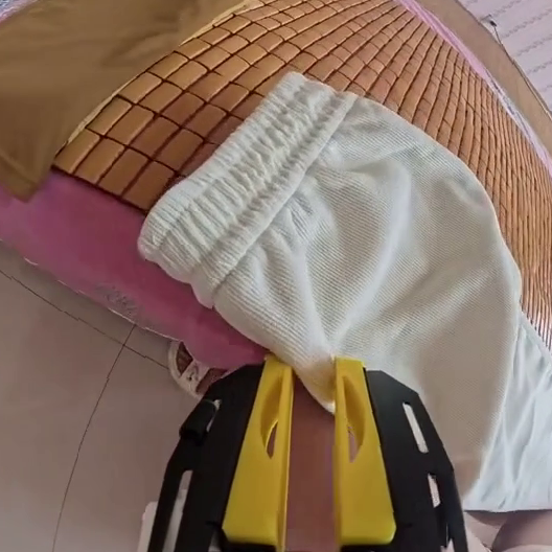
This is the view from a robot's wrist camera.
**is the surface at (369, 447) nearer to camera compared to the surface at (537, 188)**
yes

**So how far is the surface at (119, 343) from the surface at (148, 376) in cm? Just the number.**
9.8

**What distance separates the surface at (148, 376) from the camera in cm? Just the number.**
59.2

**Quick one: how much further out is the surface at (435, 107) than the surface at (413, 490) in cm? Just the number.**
34.2

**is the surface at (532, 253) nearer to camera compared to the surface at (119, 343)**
yes

